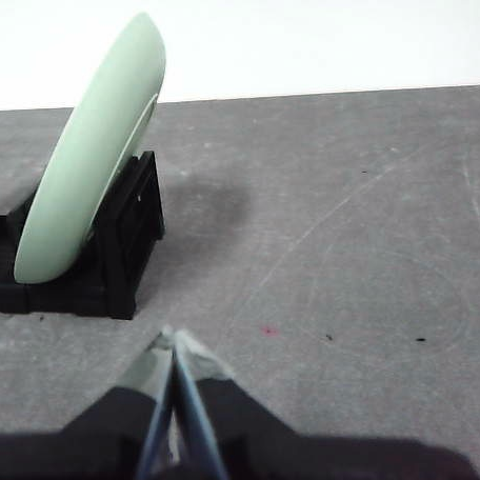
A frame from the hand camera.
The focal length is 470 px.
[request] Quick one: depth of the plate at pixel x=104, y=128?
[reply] 25.0 centimetres
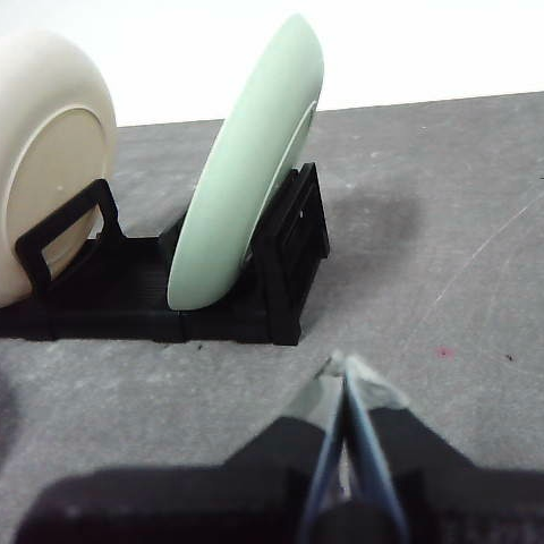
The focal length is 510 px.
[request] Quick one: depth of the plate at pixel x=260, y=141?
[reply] 24.9 centimetres
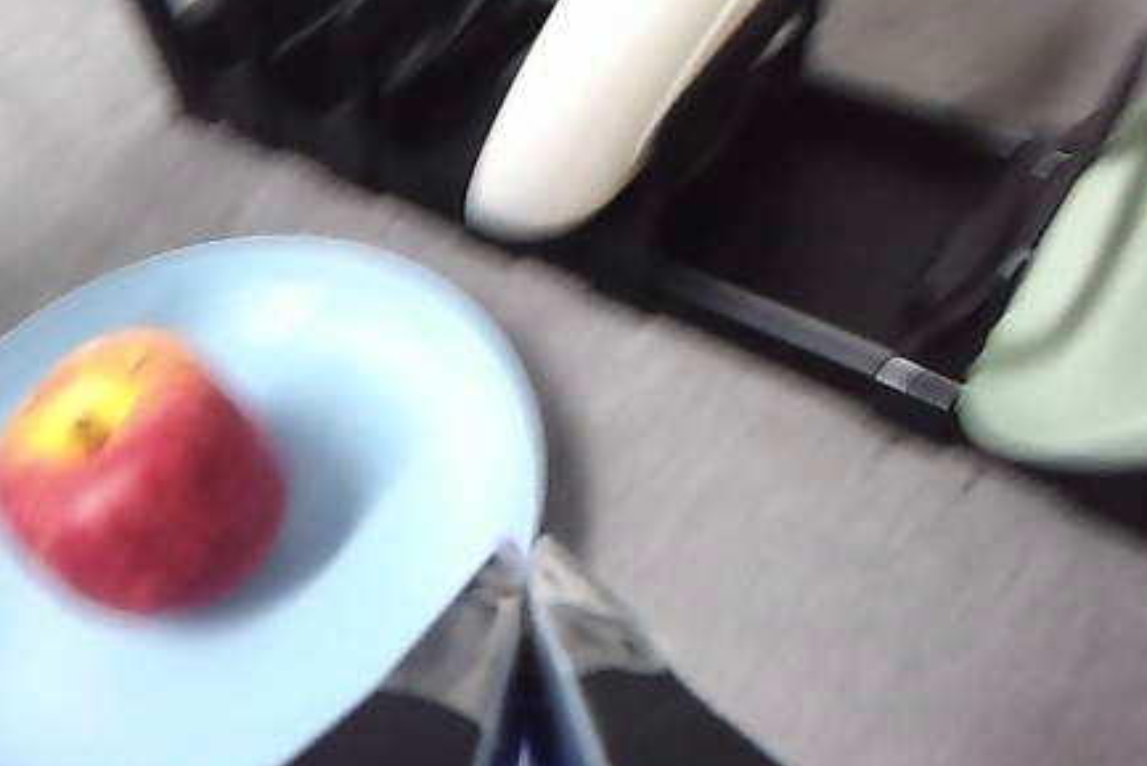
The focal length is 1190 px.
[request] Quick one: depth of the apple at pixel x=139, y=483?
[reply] 29.0 centimetres
